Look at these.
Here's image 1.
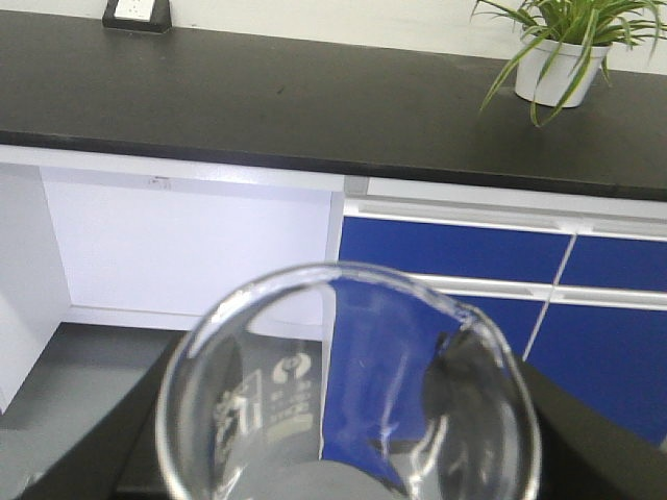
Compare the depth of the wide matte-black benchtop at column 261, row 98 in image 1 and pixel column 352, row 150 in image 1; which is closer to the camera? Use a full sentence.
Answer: Between the wide matte-black benchtop at column 261, row 98 in image 1 and pixel column 352, row 150 in image 1, the lens is nearest to pixel column 352, row 150 in image 1.
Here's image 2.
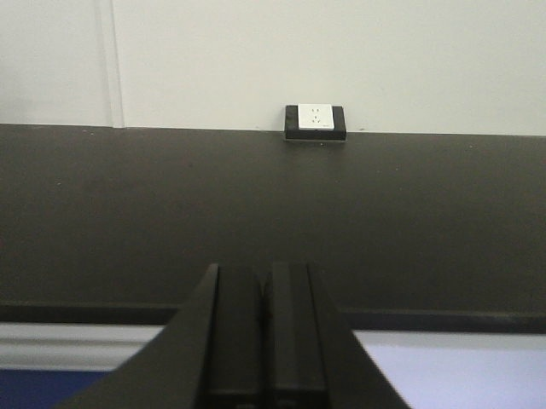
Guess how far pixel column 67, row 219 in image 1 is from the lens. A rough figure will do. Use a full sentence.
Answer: Pixel column 67, row 219 in image 1 has a depth from the camera of 51 inches.
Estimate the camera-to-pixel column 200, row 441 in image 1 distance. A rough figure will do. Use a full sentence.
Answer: Looking through the camera, pixel column 200, row 441 in image 1 is about 4 inches away.
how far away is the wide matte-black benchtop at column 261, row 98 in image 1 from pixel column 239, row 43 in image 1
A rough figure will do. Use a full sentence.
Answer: The estimated distance from the wide matte-black benchtop at column 261, row 98 in image 1 to pixel column 239, row 43 in image 1 is 16 inches.
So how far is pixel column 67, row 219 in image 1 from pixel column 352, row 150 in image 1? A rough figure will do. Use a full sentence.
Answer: The vector from pixel column 67, row 219 in image 1 to pixel column 352, row 150 in image 1 has a length of 33 inches.
